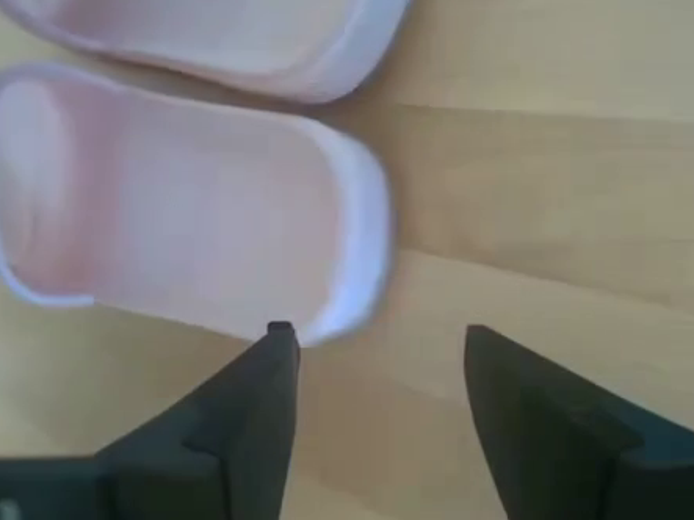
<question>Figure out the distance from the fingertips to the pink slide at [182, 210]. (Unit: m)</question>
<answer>0.129</answer>
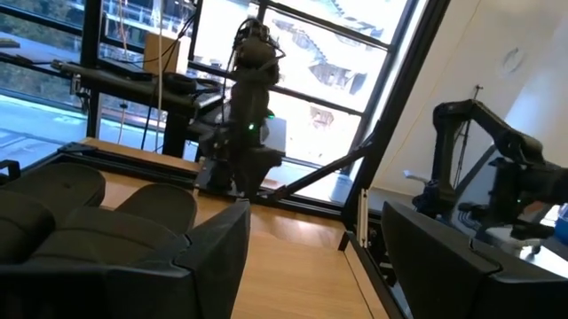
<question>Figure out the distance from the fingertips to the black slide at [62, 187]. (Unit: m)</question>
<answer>0.305</answer>
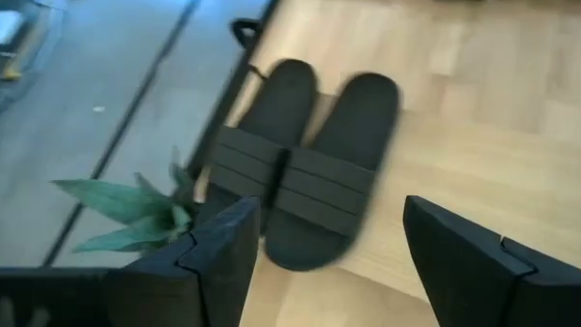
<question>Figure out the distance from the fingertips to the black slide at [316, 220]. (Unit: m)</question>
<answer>0.203</answer>
